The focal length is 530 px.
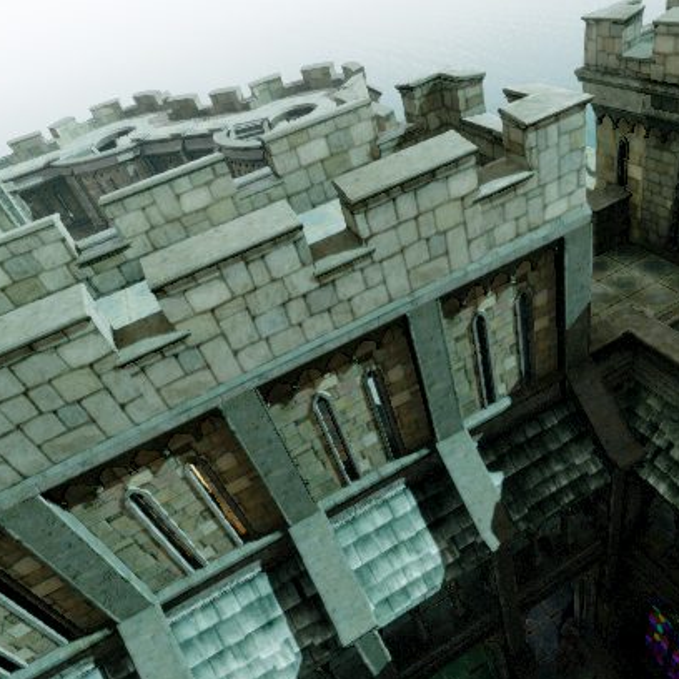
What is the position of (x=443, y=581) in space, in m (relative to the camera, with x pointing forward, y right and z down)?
(10.93, 2.14, 4.90)

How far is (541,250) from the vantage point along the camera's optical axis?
9155mm

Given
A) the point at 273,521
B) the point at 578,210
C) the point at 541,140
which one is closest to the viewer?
the point at 541,140

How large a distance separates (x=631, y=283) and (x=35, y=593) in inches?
562

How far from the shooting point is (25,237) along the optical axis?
30.0 ft

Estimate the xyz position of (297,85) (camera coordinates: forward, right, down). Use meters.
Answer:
(36.17, -2.85, -17.49)

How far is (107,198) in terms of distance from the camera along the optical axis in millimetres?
9277

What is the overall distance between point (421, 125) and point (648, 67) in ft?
18.9

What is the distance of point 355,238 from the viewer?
25.6ft

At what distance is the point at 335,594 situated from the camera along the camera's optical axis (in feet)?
33.0

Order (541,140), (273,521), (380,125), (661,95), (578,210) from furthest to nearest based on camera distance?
(380,125) > (661,95) > (273,521) > (578,210) > (541,140)

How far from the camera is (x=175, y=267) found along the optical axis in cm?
685

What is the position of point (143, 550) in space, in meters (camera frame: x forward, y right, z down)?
(9.32, -3.22, 3.48)

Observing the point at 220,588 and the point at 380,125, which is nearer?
the point at 220,588

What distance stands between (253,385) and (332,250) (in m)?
2.31

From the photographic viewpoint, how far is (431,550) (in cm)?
1093

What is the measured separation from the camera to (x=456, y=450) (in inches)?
415

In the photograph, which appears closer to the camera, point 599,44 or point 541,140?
point 541,140

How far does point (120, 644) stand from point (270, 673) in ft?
9.07

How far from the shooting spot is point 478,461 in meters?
10.6

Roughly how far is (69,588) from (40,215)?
37489 millimetres

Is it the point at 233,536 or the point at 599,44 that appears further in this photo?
the point at 599,44

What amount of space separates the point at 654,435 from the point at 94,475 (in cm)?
1079
